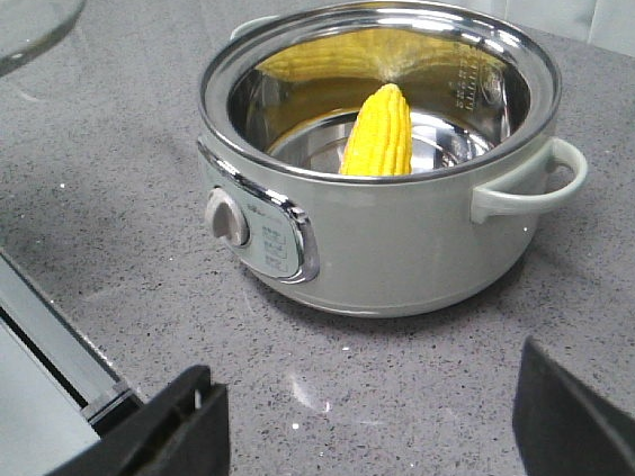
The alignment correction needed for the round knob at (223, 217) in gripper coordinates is 89 millimeters left and 33 millimeters down.
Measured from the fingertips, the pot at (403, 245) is 210 millimeters away.
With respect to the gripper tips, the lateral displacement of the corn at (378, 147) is 10 millimeters right.
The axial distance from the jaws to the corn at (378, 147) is 292 millimeters.
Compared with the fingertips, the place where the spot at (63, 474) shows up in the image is lower.
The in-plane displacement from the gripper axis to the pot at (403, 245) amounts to 23 millimeters right and 40 millimeters down.
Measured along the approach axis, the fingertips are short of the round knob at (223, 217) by 237 millimeters.
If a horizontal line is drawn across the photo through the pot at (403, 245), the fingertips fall below it.
